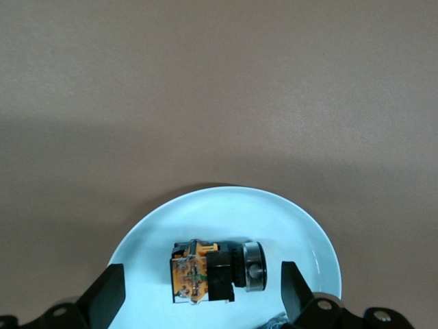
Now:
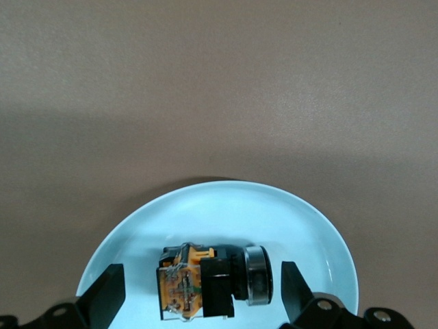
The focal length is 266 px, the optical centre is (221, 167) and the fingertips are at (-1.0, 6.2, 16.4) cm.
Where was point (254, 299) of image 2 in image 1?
[251, 286]
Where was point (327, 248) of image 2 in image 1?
[315, 245]
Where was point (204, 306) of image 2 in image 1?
[209, 291]
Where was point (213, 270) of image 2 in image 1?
[216, 261]
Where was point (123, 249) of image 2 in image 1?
[141, 244]
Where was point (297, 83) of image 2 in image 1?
[288, 104]
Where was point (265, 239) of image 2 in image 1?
[261, 236]
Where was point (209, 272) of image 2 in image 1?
[214, 263]
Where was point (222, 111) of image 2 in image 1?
[224, 127]
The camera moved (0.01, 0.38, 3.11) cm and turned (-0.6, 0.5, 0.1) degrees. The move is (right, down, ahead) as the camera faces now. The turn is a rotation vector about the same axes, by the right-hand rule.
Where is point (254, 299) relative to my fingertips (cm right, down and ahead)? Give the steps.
Match in image 1: (251, 286)
Lens distortion: small
Corrected for the turn = (251, 286) rotated by (0.6, -0.5, -0.1) degrees = (249, 283)
Disparity in y = 283 - 299 = -16 px
Pixels from centre = 283 - 167 = 116 px
Depth = (focal length * move down - pixels from centre * move ahead) / disparity = (266 * 0.38 - 116 * 3.11) / (-16) = (101.08 - 360.76) / (-16) = -259.68 / (-16) = 16.2 cm
Right of the camera = (x - centre x) * depth / focal length = (254 - 221) * 16.2 / 266 = 2.0 cm
Down from the camera = (y - centre y) * depth / focal length = (299 - 167) * 16.2 / 266 = 8.0 cm
From the fingertips = (right, down, depth) - fingertips = (2.0, 8.0, 16.2) - (-1.0, 6.2, 16.4) = (3.0, 1.8, -0.2) cm
Between the fingers? no
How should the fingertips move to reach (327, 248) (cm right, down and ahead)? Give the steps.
Match in image 1: (315, 245)
Lens distortion: small
Corrected for the turn = (315, 245) rotated by (0.6, -0.5, -0.1) degrees = (312, 242)
Disparity in x = 312 - 327 = -15 px
Pixels from centre = 312 - 221 = 91 px
Depth = (focal length * move right - pixels from centre * move ahead) / disparity = (266 * 0.01 - 91 * 3.11) / (-15) = (2.66 - 283.01) / (-15) = -280.35 / (-15) = 18.7 cm
Right of the camera = (x - centre x) * depth / focal length = (327 - 221) * 18.7 / 266 = 7.5 cm
Down from the camera = (y - centre y) * depth / focal length = (248 - 167) * 18.7 / 266 = 5.7 cm
From the fingertips = (right, down, depth) - fingertips = (7.5, 5.7, 18.7) - (-1.0, 6.2, 16.4) = (8.5, -0.5, 2.3) cm
Between the fingers? no
